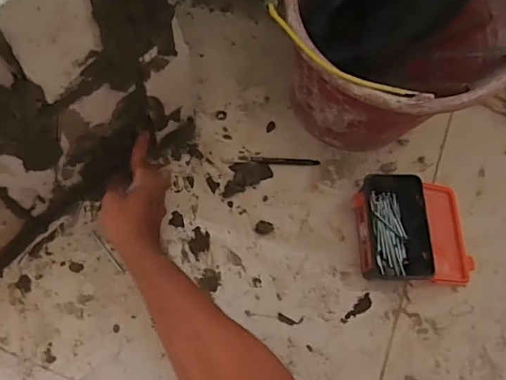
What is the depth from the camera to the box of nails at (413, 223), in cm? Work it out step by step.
Edges: (356, 229), (462, 229)
Physical size parallel to the image plane: about 14.9 cm
Size in pixels = 462 - 356 = 106 px
Focal length: about 440 px
Depth = focal length * physical size / size in pixels = 440 * 14.9 / 106 = 61.8 cm
